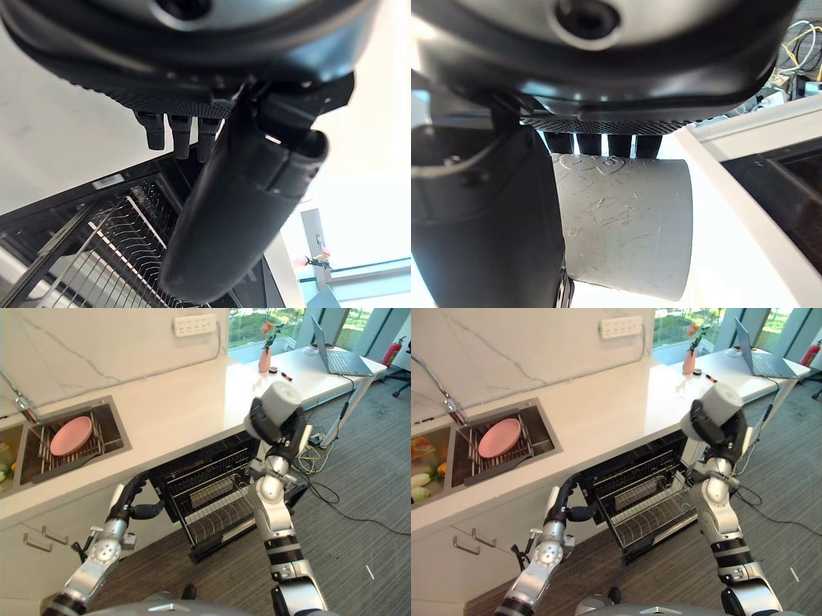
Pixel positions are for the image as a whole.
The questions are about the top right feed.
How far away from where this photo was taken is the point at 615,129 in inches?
3.24

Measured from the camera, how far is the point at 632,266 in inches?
3.54

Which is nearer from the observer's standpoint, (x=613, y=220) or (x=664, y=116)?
(x=664, y=116)

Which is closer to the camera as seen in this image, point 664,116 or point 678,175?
point 664,116

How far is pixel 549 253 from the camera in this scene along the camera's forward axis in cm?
6.5

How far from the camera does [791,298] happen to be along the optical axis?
10.3 cm

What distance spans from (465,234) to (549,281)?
3.5 centimetres

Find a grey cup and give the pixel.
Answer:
(626, 227)

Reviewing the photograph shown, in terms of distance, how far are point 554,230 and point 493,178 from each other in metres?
0.030

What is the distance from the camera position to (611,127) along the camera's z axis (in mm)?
79

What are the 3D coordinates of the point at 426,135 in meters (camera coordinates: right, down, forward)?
(-0.041, -0.006, 0.042)

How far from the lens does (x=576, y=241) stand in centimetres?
9.2

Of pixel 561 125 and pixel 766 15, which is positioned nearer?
pixel 766 15

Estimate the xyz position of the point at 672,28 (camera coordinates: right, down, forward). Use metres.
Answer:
(0.012, -0.028, 0.041)

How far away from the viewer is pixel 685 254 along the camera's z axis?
3.59 inches

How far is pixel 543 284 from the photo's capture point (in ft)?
0.211

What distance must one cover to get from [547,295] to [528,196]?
0.039 metres
